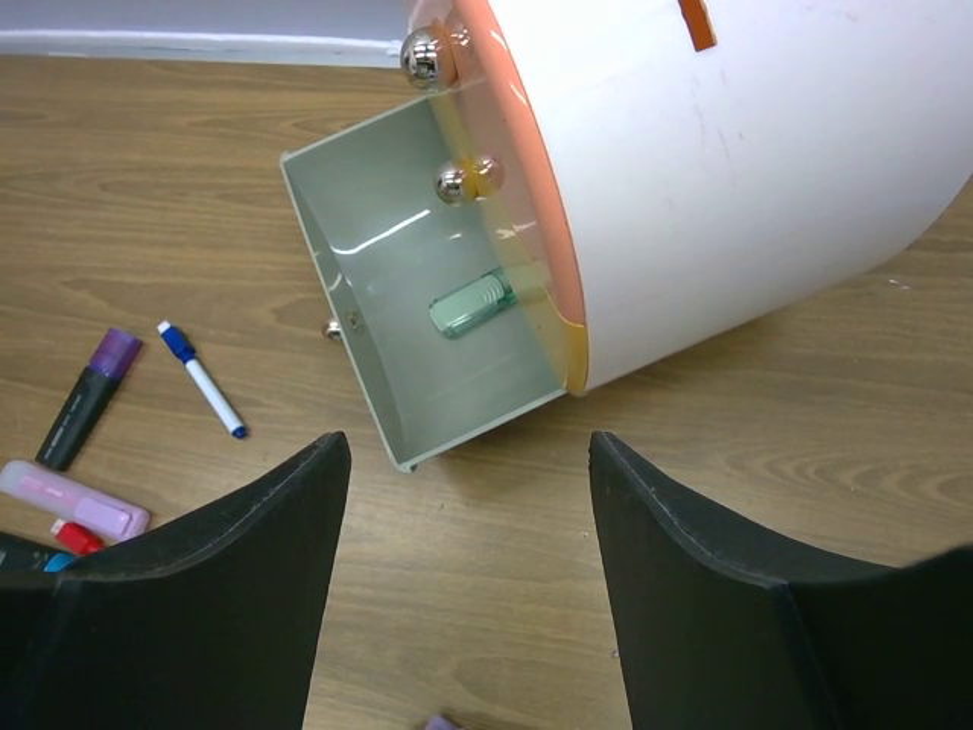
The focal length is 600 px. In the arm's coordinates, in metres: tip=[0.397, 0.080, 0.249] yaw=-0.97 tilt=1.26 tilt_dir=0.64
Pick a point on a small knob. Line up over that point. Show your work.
Small knob: at (427, 61)
Spot straight below the gripper: (534, 543)
Offset right in the image ~ -0.017 m
Offset up in the image ~ 0.152 m
Image right, in the arm's axes = (cos(yaw), sin(yaw)) = (cos(-0.97), sin(-0.97)) = (0.565, -0.825)
Image up, in the arm's axes = (-sin(yaw), cos(yaw)) = (0.825, 0.565)
Move = offset right * image right + offset up * image up = -0.017 * (0.565, -0.825) + 0.152 * (0.825, 0.565) = (0.116, 0.100) m
Target = tip + move = (0.397, 0.080) + (0.116, 0.100) = (0.513, 0.180) m
Length of the move = sqrt(0.116**2 + 0.100**2) = 0.153 m
Lined up to begin with (within 0.02 m)? 0.153 >= 0.02, so no
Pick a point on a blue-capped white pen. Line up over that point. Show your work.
Blue-capped white pen: at (174, 338)
Spot straight below the gripper: (534, 543)
Offset right in the image ~ -0.254 m
Offset up in the image ~ 0.149 m
Image right, in the arm's axes = (cos(yaw), sin(yaw)) = (cos(-0.97), sin(-0.97)) = (0.565, -0.825)
Image up, in the arm's axes = (-sin(yaw), cos(yaw)) = (0.825, 0.565)
Move = offset right * image right + offset up * image up = -0.254 * (0.565, -0.825) + 0.149 * (0.825, 0.565) = (-0.021, 0.294) m
Target = tip + move = (0.397, 0.080) + (-0.021, 0.294) = (0.376, 0.374) m
Length of the move = sqrt((-0.021)**2 + 0.294**2) = 0.295 m
Lined up to begin with (within 0.02 m)? 0.295 >= 0.02, so no
